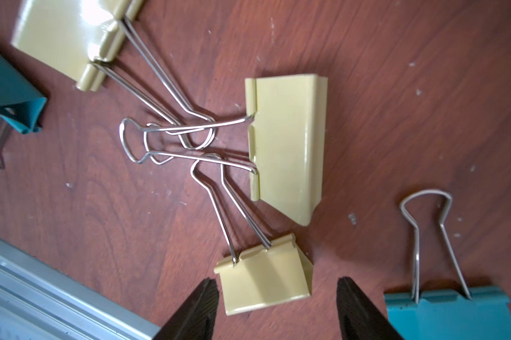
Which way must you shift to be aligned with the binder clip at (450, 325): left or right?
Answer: right
